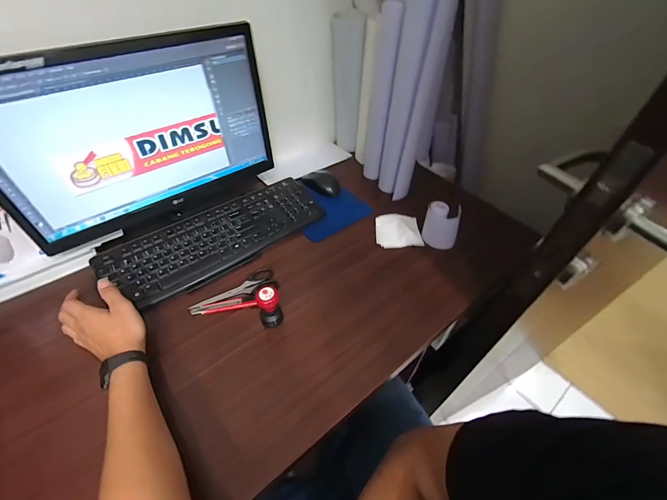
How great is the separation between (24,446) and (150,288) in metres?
0.247

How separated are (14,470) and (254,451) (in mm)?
272

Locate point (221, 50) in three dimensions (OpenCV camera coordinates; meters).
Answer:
(-0.187, -0.335, 0.521)

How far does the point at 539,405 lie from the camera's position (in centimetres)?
121.5

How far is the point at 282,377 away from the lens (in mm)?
466

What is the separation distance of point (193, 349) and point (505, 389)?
4.170 feet

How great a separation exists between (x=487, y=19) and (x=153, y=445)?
3.567 feet

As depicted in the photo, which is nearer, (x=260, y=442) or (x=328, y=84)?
(x=260, y=442)

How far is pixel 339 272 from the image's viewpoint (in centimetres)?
60.4

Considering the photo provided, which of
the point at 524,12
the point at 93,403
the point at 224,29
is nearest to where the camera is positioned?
the point at 93,403

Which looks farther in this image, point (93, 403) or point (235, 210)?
point (235, 210)

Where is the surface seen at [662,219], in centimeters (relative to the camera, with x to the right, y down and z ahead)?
(206.4, -19.2, 195.5)

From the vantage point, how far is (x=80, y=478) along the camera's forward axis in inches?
15.81

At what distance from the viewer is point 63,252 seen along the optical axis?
0.549 metres

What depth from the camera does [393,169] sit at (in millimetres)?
732

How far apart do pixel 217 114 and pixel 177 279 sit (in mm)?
313

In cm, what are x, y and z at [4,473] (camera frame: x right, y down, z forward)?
(-37.6, 25.5, 35.6)

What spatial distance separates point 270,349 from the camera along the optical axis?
1.600ft

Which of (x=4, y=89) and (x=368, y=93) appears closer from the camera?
(x=4, y=89)

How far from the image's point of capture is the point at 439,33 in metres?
0.495

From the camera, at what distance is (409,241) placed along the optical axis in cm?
66.6

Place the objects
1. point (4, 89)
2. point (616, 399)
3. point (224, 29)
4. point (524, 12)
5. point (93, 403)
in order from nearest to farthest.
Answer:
point (4, 89) → point (93, 403) → point (224, 29) → point (524, 12) → point (616, 399)

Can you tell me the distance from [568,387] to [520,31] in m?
1.259
